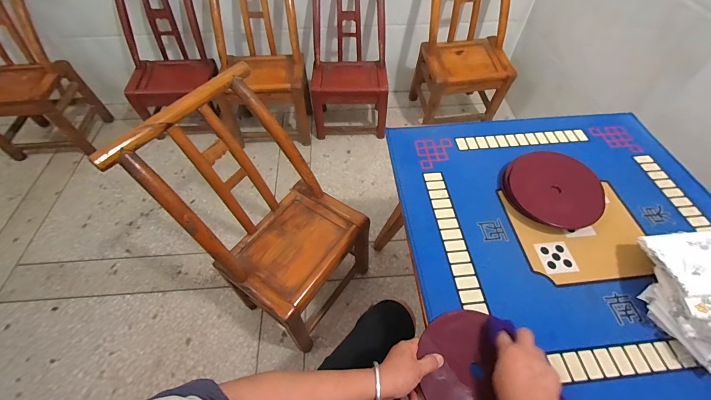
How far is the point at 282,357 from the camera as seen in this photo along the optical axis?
1.079 metres

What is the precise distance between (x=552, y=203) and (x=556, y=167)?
0.087 meters

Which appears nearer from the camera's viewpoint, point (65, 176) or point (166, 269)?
point (166, 269)

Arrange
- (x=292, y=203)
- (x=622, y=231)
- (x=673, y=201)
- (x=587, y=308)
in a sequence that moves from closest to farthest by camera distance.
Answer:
(x=587, y=308)
(x=622, y=231)
(x=673, y=201)
(x=292, y=203)

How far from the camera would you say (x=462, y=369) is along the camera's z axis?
49.1cm

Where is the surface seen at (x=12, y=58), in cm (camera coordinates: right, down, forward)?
(-159.7, -66.0, 146.7)

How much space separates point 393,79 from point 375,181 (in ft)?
2.438

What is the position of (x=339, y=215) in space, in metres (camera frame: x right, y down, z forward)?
(-0.051, 0.050, 0.996)

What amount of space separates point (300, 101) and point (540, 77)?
4.131 feet

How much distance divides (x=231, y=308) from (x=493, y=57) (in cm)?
164.8

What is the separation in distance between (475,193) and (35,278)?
1.675m

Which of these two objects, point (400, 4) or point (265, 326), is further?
point (400, 4)

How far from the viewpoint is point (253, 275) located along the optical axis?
35.42 inches

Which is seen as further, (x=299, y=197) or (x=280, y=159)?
(x=280, y=159)

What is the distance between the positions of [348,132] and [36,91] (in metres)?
1.457

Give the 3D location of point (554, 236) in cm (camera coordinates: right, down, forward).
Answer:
(40.2, 7.4, 63.4)

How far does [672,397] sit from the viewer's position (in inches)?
18.53

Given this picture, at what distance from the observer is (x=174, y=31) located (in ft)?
4.935

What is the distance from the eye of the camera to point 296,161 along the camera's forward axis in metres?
0.947

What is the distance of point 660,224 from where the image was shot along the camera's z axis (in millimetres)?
652

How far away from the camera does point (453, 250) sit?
61.7cm

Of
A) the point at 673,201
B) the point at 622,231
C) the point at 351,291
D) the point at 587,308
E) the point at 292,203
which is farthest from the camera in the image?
the point at 351,291

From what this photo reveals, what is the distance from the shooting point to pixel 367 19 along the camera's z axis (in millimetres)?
1586
